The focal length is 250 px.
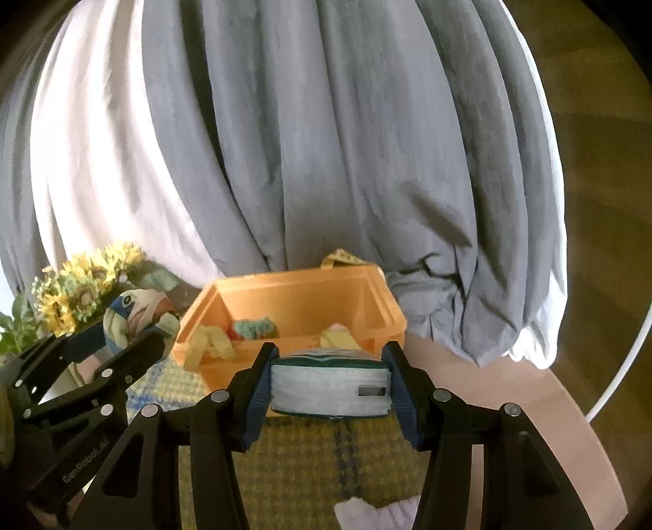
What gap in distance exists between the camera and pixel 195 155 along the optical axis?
32.3 centimetres

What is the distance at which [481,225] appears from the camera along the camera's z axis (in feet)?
1.060

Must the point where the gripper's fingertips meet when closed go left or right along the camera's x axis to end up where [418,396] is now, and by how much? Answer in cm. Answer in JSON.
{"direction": "right", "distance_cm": 2.8}

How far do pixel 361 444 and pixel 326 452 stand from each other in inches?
1.79

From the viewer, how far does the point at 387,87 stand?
0.881ft

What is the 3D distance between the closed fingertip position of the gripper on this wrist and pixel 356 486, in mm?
221

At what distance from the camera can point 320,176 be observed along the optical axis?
0.355 metres

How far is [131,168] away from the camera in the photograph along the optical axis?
345 mm

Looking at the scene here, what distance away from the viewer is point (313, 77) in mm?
271

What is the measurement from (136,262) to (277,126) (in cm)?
35.6

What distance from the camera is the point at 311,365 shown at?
9.8cm

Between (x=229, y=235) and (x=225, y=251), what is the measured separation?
35 millimetres

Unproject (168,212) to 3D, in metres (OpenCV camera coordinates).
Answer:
(-0.340, -0.144, 0.435)

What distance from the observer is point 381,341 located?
0.850ft

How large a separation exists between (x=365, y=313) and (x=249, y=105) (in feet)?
1.310

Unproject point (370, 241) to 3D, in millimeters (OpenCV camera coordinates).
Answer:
(83, -81, 504)

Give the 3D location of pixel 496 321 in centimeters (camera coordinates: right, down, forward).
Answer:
(27.2, 6.7, 34.1)

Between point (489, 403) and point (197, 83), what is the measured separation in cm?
68.5

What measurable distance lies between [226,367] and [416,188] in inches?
13.82

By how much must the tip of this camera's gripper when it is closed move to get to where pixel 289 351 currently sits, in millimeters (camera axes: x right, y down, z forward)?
(-43, 38, 125)

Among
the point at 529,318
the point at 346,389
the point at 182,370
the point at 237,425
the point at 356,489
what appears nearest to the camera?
the point at 237,425

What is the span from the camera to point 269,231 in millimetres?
426

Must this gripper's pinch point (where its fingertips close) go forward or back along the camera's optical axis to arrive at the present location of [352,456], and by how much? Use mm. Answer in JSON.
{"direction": "forward", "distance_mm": 126}

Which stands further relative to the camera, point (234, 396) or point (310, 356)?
point (310, 356)

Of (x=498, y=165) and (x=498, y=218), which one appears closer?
(x=498, y=165)

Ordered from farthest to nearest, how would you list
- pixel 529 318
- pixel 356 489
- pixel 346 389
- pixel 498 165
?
pixel 529 318 > pixel 498 165 > pixel 356 489 > pixel 346 389

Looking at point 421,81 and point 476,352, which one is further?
point 476,352
